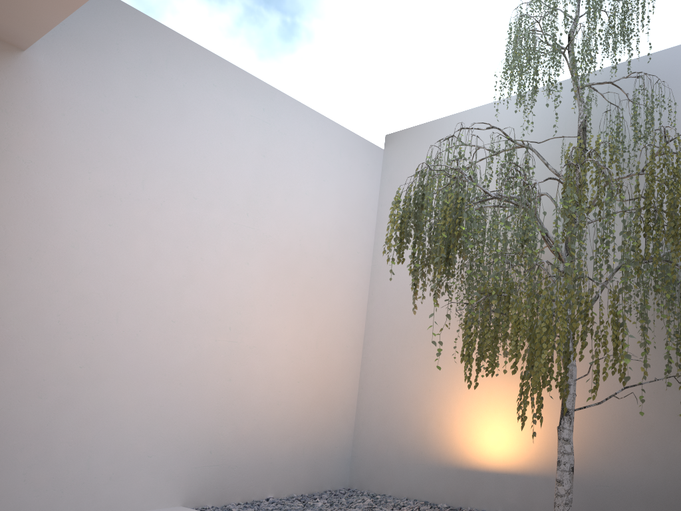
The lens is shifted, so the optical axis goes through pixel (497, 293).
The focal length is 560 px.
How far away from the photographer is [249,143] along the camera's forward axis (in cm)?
433

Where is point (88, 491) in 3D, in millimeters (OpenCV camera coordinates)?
(-2396, 1168, 3300)

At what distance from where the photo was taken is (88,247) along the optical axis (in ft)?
11.1

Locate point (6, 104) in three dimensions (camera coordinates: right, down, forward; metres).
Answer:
(-2.72, -1.04, 3.08)

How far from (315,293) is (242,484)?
1.58m

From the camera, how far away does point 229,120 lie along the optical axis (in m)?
4.19

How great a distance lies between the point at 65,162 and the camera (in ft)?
10.8

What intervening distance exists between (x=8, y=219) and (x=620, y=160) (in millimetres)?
3773

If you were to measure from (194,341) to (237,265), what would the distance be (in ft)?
2.10

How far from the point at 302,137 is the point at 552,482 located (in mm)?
3480

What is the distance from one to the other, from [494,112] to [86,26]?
114 inches

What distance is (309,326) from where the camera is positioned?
15.4 feet

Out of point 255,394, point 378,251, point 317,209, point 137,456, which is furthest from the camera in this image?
point 378,251

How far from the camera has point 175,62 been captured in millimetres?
3880

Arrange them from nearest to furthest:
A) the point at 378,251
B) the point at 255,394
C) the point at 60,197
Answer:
the point at 60,197 → the point at 255,394 → the point at 378,251

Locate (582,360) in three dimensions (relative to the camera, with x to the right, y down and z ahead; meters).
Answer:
(0.61, 0.48, 3.98)

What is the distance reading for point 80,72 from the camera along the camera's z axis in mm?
3391

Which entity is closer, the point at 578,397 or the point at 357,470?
the point at 578,397

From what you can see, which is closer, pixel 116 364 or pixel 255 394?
pixel 116 364

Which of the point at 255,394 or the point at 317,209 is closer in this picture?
the point at 255,394

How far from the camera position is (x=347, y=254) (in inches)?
201

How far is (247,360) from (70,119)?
1899 mm

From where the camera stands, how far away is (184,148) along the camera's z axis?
3898 mm
